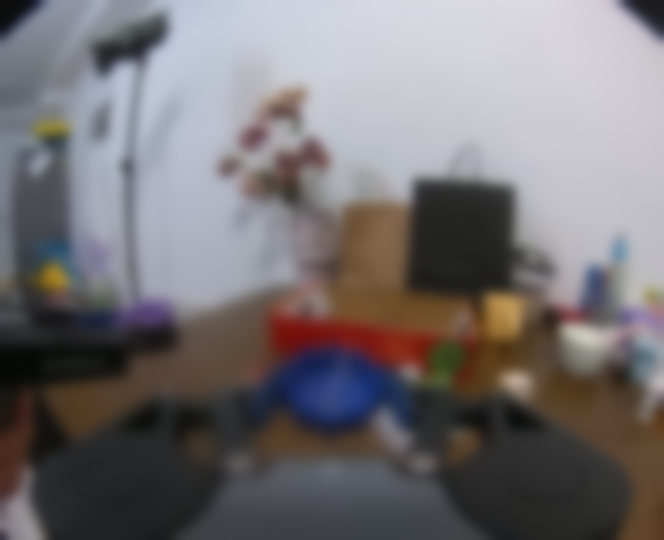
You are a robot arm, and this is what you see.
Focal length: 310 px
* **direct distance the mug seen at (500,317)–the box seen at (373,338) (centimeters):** 28.9
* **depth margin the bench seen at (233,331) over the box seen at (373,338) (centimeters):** 15.2
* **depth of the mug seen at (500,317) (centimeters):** 54.8
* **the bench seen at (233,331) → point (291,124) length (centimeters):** 70.3
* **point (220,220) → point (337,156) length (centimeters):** 53.2
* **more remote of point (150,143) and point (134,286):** point (150,143)
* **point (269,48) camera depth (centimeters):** 84.4
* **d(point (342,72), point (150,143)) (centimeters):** 105.8
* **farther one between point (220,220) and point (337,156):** point (220,220)
